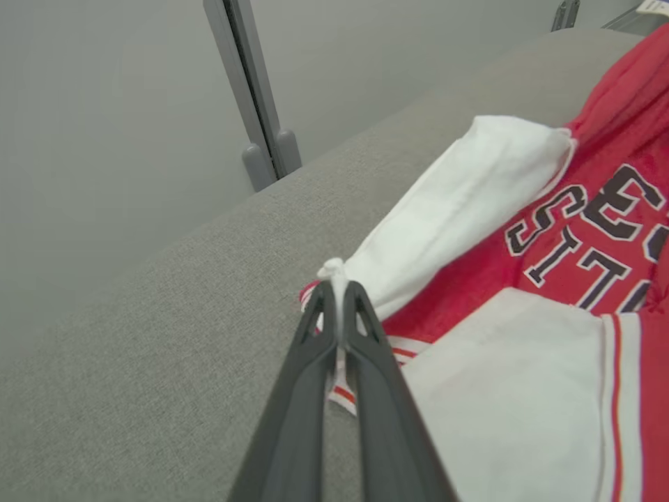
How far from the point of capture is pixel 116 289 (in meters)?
0.281

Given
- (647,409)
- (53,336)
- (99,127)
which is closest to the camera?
(647,409)

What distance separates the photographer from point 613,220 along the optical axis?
22.9 cm

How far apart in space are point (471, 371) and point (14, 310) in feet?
2.142

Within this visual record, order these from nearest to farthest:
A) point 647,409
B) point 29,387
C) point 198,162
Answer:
point 647,409
point 29,387
point 198,162

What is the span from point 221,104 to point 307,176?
29.6 cm

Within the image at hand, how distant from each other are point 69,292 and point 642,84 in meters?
0.745

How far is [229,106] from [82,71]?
19.8cm

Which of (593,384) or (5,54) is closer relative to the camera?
(593,384)

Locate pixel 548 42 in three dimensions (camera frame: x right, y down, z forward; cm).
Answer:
(32.8, -32.1, 51.4)

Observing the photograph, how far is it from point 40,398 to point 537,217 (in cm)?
36.5

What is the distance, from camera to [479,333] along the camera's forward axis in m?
0.192

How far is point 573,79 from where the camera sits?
41.2 cm

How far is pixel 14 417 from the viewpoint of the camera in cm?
21.6

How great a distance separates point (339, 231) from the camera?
0.275 meters

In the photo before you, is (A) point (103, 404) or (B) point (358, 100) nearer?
(A) point (103, 404)

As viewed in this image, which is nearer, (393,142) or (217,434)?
(217,434)

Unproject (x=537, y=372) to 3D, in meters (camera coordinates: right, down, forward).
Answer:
(0.107, 0.064, 0.172)

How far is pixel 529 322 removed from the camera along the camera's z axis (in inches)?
7.53

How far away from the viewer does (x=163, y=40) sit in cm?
46.0

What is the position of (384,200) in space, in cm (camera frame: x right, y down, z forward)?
(4.3, -4.2, 29.1)

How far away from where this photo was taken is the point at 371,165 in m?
0.335

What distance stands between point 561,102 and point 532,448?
1.231 ft
